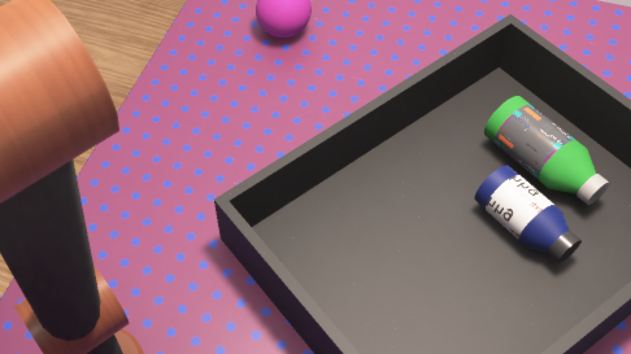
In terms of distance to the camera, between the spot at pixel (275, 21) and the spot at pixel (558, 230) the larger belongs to the spot at pixel (275, 21).
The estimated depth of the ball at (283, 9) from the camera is 95.8 cm.
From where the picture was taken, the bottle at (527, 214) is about 81.2 cm away.
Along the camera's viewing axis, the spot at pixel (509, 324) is 79.6 cm out.
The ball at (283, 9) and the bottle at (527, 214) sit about 36.4 cm from each other.
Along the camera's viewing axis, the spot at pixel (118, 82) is 212.2 cm out.
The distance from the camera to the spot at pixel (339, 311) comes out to 80.0 cm.
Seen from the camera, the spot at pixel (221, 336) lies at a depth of 78.6 cm.
